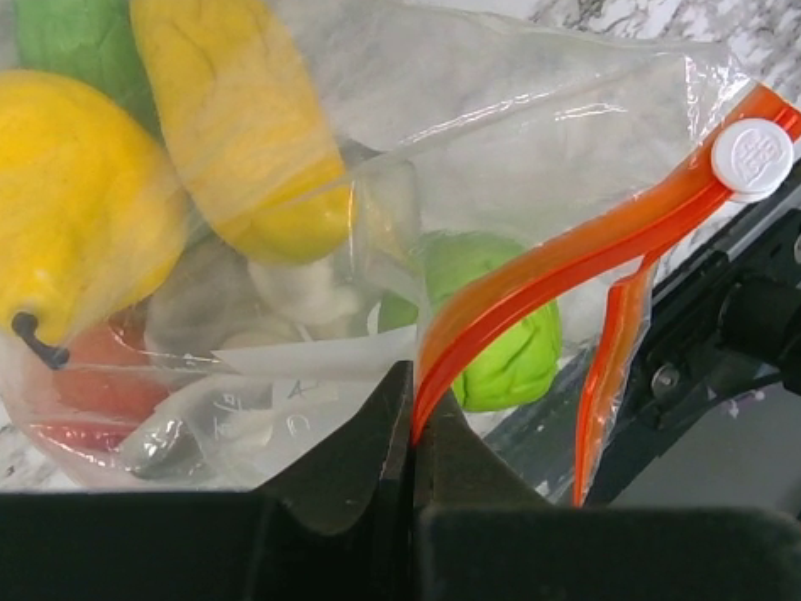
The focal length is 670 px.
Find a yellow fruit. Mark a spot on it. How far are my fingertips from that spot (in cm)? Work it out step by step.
Where the fingertips would meet: at (416, 388), depth ≈ 14.9 cm
Yellow fruit: at (249, 143), depth ≈ 25.6 cm
Forward = object depth − fingertip depth = 25.6 − 14.9 = 10.7 cm
Right of the fingertips ≈ -6.9 cm
Down from the fingertips ≈ -8.1 cm
Total distance = √(forward² + right² + down²) = √(10.7² + (-6.9)² + (-8.1)²) = 15.1 cm
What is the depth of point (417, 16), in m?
0.314
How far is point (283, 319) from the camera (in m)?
0.284
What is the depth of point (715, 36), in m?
0.432
